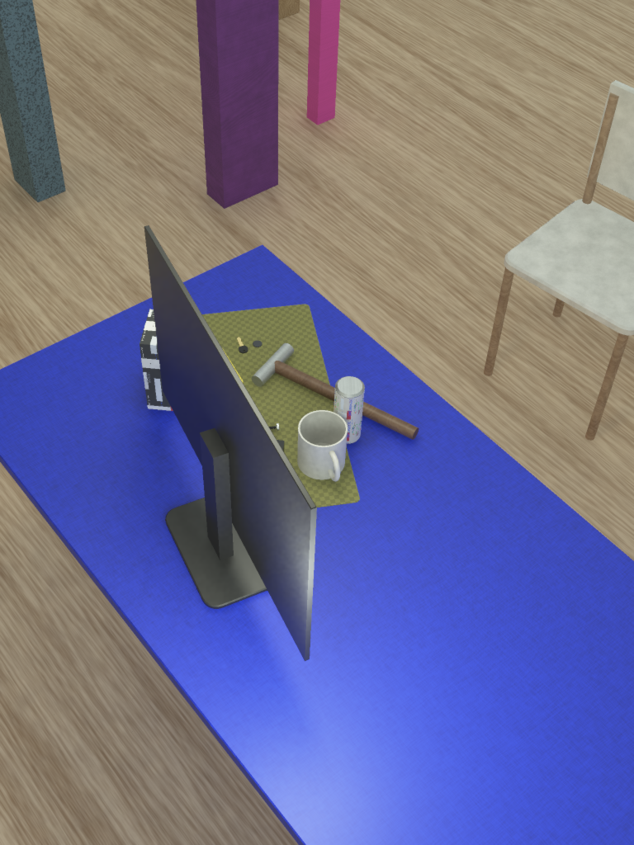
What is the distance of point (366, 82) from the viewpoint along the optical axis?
4.504 meters

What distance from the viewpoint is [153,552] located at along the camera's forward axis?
1.840 m

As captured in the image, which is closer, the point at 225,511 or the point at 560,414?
the point at 225,511

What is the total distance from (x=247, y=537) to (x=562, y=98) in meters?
3.355

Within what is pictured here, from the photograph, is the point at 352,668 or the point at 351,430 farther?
the point at 351,430

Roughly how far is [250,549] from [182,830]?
1025mm

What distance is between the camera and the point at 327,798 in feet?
5.133

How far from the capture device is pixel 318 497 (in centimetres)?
192.8

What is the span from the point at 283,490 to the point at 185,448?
0.618 metres

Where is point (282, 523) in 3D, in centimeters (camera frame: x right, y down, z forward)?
(-4.7, 13.7, 146.9)

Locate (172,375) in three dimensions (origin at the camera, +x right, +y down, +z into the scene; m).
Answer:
(-0.244, -0.080, 1.830)

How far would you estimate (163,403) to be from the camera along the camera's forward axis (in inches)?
80.45

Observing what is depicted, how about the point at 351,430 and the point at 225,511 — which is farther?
the point at 351,430

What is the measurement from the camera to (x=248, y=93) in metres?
3.638

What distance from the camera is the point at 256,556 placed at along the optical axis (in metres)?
1.679

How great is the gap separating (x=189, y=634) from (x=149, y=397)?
1.647ft

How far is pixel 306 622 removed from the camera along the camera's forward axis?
1520 millimetres
